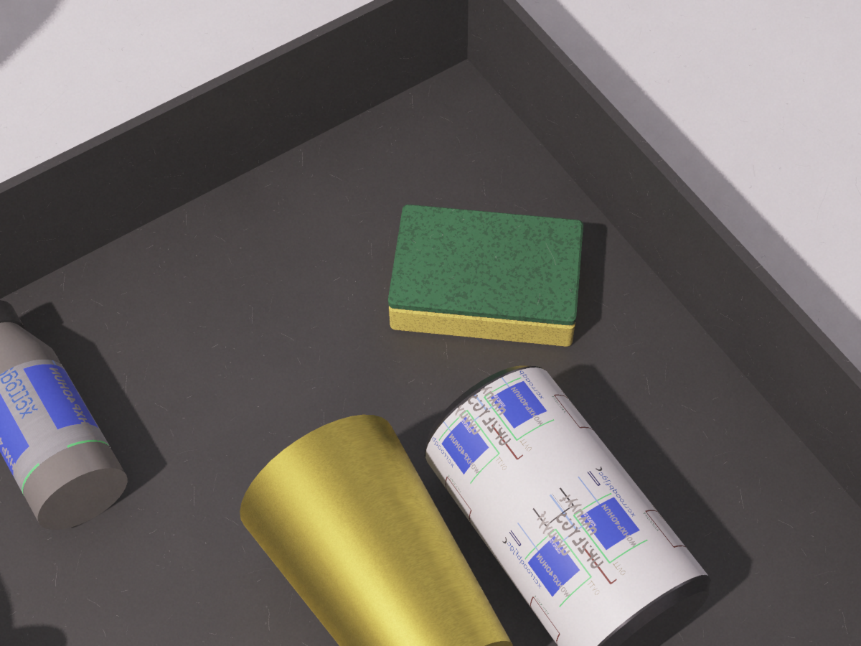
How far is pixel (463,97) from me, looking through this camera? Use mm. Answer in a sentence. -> I'd estimate 730 mm.
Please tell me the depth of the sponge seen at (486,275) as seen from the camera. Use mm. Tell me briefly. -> 641 mm, roughly.
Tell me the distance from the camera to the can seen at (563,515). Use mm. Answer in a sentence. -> I'd say 539 mm.
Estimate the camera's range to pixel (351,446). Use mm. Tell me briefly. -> 547 mm.
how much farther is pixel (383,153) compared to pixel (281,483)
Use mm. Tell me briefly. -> by 169 mm
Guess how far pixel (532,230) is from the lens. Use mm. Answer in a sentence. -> The camera is 653 mm from pixel (532,230).
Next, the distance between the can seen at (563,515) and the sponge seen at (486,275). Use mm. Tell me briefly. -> Just about 145 mm.
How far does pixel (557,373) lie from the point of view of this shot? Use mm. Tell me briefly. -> Depth: 644 mm.
